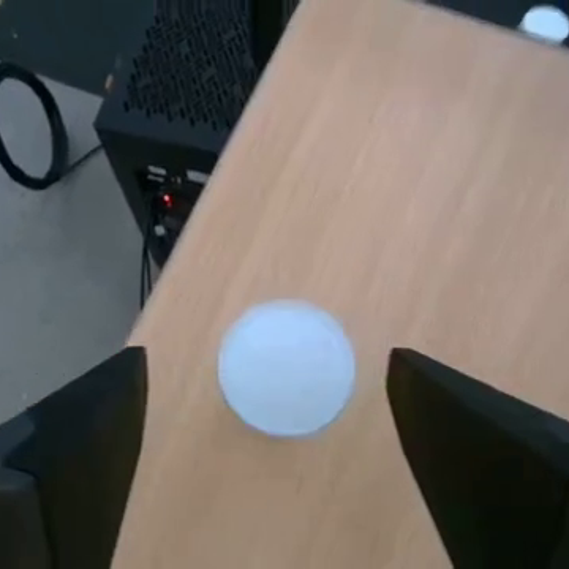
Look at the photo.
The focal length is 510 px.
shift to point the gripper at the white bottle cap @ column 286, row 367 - 0 cm right; 1 cm up
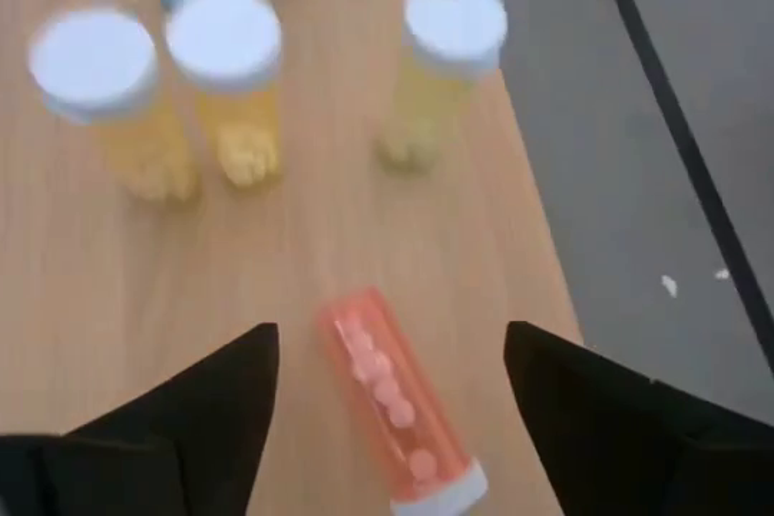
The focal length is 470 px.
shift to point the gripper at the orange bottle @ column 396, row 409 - 1 cm right; 4 cm down
